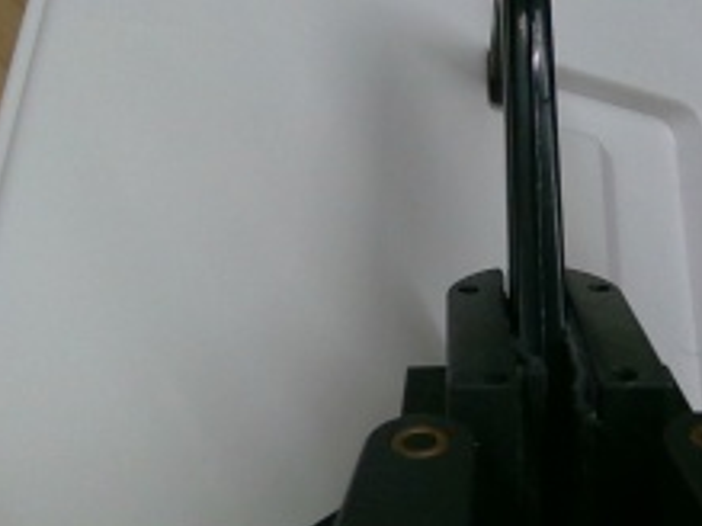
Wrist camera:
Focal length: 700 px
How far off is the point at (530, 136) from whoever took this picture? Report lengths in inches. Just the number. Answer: 3.7
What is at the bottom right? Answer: It looks like the black gripper of the robot or hand-held tool carrying the camera.
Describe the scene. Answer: A black mechanical gripper reaches in from the lower right over a smooth white surface. The surface has a recessed area with a rounded corner on the right, and a sliver of brown shows at the top left. Soft shadows fall across the middle.
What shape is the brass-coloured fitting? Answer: It is ring-shaped, with a dark hole in the middle.
